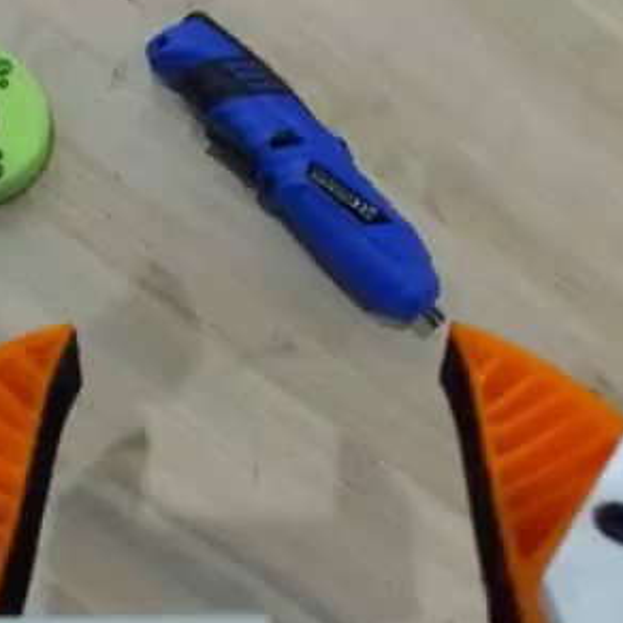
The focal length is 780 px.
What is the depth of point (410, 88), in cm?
46.8
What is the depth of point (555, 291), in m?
0.46
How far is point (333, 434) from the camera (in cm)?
42.0
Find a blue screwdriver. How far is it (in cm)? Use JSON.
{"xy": [276, 144], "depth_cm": 40.6}
